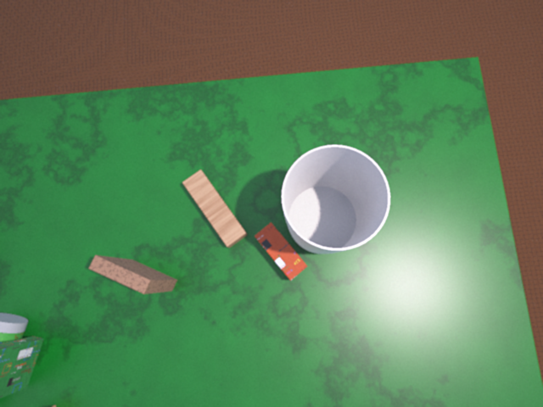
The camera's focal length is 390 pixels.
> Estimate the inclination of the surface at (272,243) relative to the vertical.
90°
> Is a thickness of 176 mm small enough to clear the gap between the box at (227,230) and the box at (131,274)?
no
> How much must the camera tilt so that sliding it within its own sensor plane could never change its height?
11°
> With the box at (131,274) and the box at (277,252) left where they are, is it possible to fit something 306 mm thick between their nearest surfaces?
no
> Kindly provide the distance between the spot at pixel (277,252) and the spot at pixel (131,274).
219 mm
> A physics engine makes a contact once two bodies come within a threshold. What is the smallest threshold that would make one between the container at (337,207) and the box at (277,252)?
12 mm
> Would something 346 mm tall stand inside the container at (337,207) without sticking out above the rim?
no
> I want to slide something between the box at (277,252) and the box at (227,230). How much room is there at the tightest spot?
16 mm
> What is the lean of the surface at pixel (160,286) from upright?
0°
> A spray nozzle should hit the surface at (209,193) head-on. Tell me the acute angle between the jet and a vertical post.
0°
